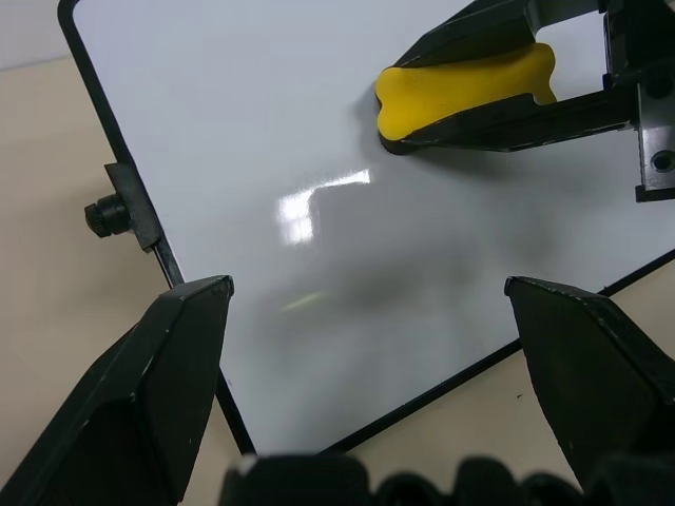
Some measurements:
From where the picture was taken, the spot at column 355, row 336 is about 5.9 inches away.
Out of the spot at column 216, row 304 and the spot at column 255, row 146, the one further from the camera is the spot at column 255, row 146.
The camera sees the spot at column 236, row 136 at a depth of 5.9 inches.
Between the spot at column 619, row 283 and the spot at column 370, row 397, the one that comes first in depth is the spot at column 370, row 397.
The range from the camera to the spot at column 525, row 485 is 2.3 inches.
